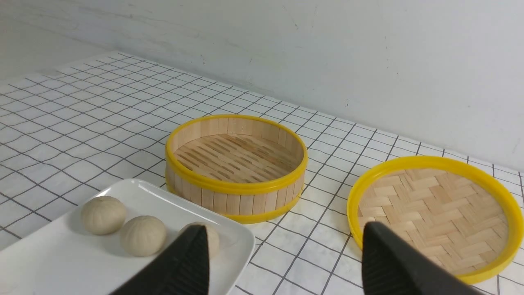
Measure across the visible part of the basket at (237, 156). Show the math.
Physical size ~ 20.1 cm
Opposite edges: (166, 157), (303, 178)
Size in pixels = sqrt((303 - 166)**2 + (178 - 157)**2) = 139 px
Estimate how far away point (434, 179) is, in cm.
56.2
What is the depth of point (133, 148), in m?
0.66
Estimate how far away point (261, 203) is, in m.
0.51
